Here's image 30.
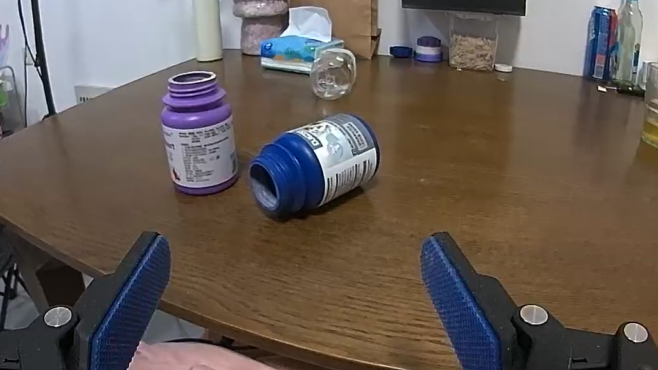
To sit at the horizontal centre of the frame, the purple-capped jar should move right.
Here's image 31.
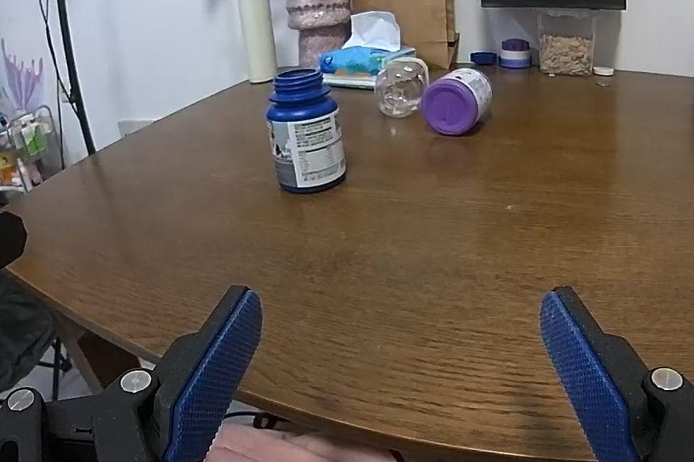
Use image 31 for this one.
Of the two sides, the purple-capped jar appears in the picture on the right.
